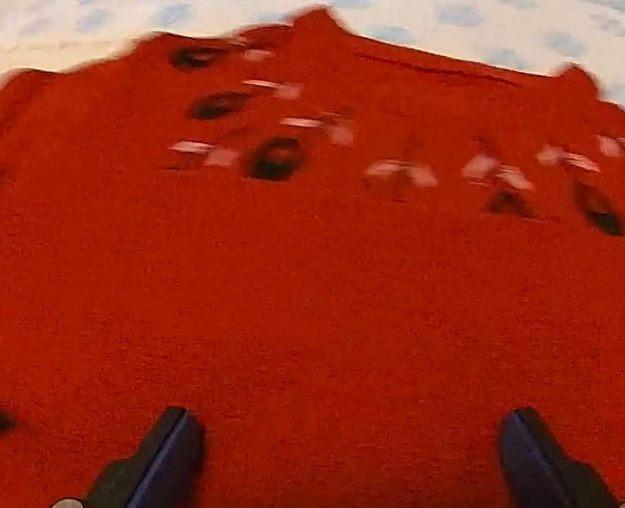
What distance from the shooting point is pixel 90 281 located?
15.2 centimetres

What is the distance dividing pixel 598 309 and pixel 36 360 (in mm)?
183

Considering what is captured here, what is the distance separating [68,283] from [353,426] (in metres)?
0.107

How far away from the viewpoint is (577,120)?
7.76 inches

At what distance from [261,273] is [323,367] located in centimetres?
3.9

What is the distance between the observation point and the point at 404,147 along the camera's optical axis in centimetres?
18.8

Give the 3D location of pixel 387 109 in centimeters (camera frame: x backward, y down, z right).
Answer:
(-20.5, -6.5, 3.3)

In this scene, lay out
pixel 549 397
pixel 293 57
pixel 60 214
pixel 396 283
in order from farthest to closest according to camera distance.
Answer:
pixel 293 57
pixel 60 214
pixel 396 283
pixel 549 397

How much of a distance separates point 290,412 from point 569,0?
1.184ft

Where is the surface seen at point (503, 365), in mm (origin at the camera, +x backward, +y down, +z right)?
(-127, 32, 55)

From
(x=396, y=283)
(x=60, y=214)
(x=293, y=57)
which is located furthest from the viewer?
(x=293, y=57)

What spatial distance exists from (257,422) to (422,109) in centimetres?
15.2

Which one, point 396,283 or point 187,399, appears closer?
point 187,399

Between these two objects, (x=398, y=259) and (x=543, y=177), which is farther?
(x=543, y=177)

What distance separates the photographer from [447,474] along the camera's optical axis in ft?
0.357

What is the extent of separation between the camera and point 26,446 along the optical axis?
0.377ft

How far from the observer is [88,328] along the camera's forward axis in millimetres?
140

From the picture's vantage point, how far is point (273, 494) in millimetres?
107

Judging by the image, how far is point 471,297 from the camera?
14.3 cm

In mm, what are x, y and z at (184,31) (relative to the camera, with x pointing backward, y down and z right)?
(-278, -144, -84)

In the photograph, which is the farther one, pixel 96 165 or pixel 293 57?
pixel 293 57

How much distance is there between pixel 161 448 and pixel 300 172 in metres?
0.120

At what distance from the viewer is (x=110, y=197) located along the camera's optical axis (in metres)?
0.177
